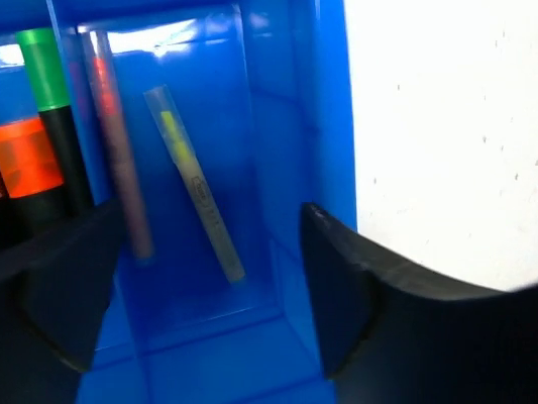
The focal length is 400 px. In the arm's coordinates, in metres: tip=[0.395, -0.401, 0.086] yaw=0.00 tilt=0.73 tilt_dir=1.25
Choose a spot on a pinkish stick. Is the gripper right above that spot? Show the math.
Pinkish stick: pixel (114, 150)
Spot straight below the gripper: (182, 174)
Gap right in the picture ≈ -0.033 m
Gap up in the picture ≈ 0.015 m
Picture right, in the arm's axes = (cos(yaw), sin(yaw)) = (cos(0.00), sin(0.00)) = (1.000, 0.000)
Picture up, in the arm's axes = (-sin(yaw), cos(yaw)) = (0.000, 1.000)
Move = gap right × picture right + gap up × picture up = -0.033 × (1.000, 0.000) + 0.015 × (0.000, 1.000) = (-0.033, 0.015) m
Target = tip + move = (0.395, -0.401) + (-0.033, 0.015) = (0.362, -0.386) m
Distance to move = √((-0.033)² + 0.015²) = 0.036 m
Lined up (within 0.02 m)? 0.036 ≥ 0.02, so no
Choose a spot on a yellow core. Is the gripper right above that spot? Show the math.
Yellow core: pixel (196, 186)
Spot straight below the gripper: (182, 174)
Gap right in the picture ≈ 0.008 m
Gap up in the picture ≈ -0.007 m
Picture right, in the arm's axes = (cos(yaw), sin(yaw)) = (cos(0.00), sin(0.00)) = (1.000, 0.000)
Picture up, in the arm's axes = (-sin(yaw), cos(yaw)) = (0.000, 1.000)
Move = gap right × picture right + gap up × picture up = 0.008 × (1.000, 0.000) + (-0.007) × (0.000, 1.000) = (0.008, -0.007) m
Target = tip + move = (0.395, -0.401) + (0.008, -0.007) = (0.403, -0.408) m
Distance to move = √(0.008² + (-0.007)²) = 0.011 m
Lined up (within 0.02 m)? 0.011 < 0.02, so yes
